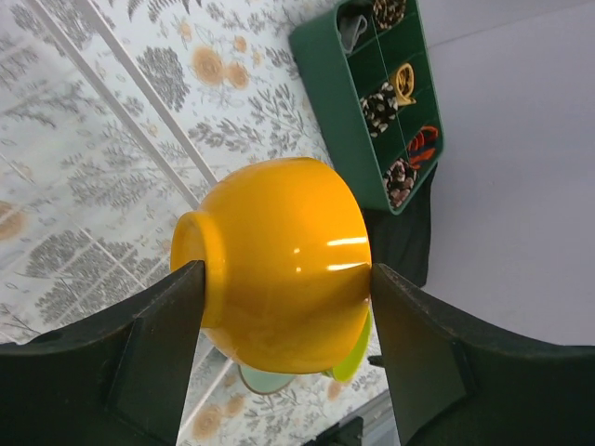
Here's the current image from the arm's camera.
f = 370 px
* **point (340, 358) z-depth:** 16 cm.
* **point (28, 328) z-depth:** 29 cm.
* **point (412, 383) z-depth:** 9 cm.
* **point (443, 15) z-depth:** 67 cm.
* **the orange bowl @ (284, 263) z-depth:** 14 cm.
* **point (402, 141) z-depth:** 60 cm.
